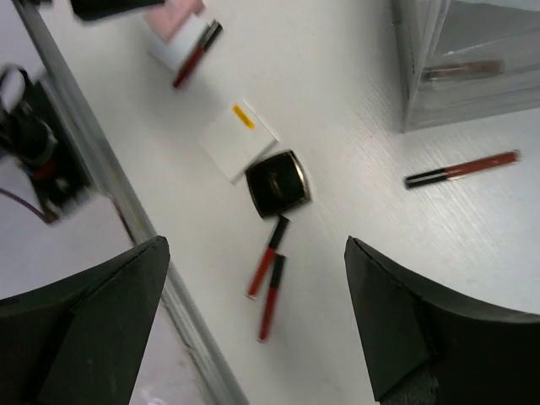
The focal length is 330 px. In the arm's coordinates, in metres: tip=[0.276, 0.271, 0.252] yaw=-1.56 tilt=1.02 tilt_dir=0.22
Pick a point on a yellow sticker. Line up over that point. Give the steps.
Yellow sticker: at (242, 116)
Where the gripper would land: (332, 242)
Gap right in the picture ≈ -0.103 m
Gap up in the picture ≈ 0.152 m
Picture right, in the arm's axes = (cos(yaw), sin(yaw)) = (cos(-1.56), sin(-1.56)) = (0.011, -1.000)
Picture up, in the arm's axes = (-sin(yaw), cos(yaw)) = (1.000, 0.011)
Move = gap right × picture right + gap up × picture up = -0.103 × (0.011, -1.000) + 0.152 × (1.000, 0.011) = (0.151, 0.105) m
Target = tip + move = (0.276, 0.271) + (0.151, 0.105) = (0.427, 0.376) m
Distance to move = √(0.151² + 0.105²) = 0.184 m
Lined up before moving (within 0.02 m)? 0.184 ≥ 0.02, so no
